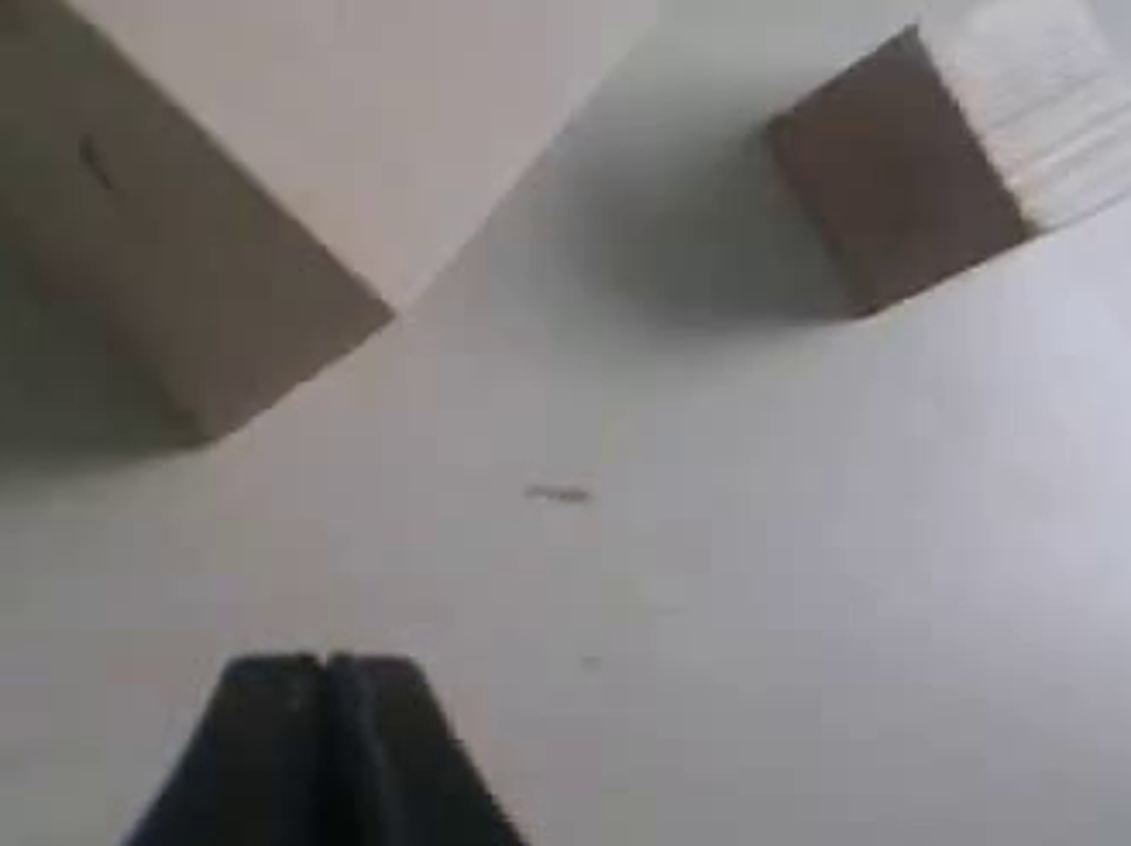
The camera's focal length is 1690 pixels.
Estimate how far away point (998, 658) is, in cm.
35.0
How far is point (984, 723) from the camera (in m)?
0.34
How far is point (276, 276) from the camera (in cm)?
24.4
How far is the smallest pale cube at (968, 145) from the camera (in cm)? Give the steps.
Physical span ≈ 4.7 cm
Edges: (911, 29), (1017, 242)
Apparent span = √((1017 - 911)² + (242 - 29)²) = 238 px
Depth = focal length · physical span / apparent span = 1690 · 4.7 / 238 = 33.4 cm
